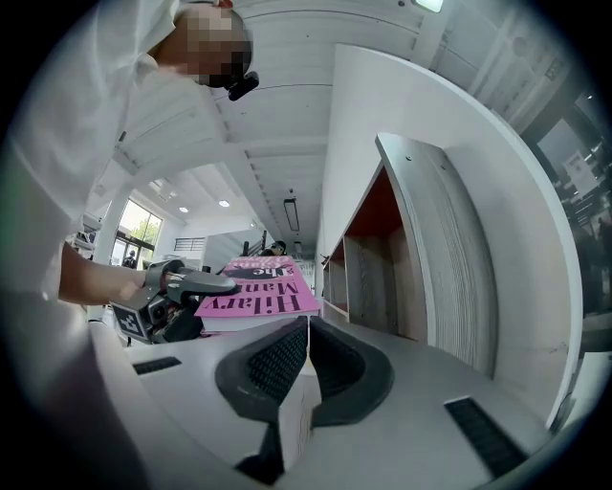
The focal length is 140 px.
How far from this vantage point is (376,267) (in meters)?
0.351

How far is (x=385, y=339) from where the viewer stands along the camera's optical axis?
0.204 feet

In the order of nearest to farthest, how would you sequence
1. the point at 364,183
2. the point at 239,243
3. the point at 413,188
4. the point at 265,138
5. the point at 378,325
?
the point at 413,188 < the point at 378,325 < the point at 364,183 < the point at 265,138 < the point at 239,243

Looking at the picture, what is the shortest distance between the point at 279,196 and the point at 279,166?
0.758 m

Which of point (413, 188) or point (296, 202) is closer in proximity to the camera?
point (413, 188)

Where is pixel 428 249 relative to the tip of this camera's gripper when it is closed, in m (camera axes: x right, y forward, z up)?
(0.116, 0.001, 0.049)

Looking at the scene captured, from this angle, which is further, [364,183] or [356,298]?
[364,183]

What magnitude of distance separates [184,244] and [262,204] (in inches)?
267.58

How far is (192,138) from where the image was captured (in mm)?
1331

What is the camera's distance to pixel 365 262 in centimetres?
35.6

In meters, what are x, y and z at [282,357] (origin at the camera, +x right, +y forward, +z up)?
(-0.014, 0.067, -0.062)

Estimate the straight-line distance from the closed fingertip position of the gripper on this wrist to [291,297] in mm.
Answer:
92

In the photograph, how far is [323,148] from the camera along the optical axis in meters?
1.741

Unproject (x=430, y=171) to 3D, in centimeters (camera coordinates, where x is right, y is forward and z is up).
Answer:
(15.7, 13.9, 9.2)

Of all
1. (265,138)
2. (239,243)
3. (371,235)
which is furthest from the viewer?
(239,243)

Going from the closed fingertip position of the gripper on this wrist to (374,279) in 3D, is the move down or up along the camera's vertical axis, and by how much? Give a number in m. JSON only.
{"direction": "down", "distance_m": 0.037}

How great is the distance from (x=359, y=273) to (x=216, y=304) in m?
0.311

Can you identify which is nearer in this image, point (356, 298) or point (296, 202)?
point (356, 298)

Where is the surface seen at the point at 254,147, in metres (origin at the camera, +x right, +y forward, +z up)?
(-0.643, 1.510, 1.178)

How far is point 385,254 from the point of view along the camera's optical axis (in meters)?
0.362

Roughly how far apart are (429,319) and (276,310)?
15.8 cm

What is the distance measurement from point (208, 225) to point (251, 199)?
5.583 meters

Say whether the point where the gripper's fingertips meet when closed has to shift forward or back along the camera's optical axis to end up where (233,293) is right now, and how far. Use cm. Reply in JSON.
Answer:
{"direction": "forward", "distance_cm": 8.3}

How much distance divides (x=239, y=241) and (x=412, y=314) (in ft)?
16.570

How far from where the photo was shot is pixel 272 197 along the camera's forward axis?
275.8 cm

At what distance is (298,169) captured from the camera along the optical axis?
6.914 ft

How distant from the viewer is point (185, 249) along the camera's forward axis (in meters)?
6.286
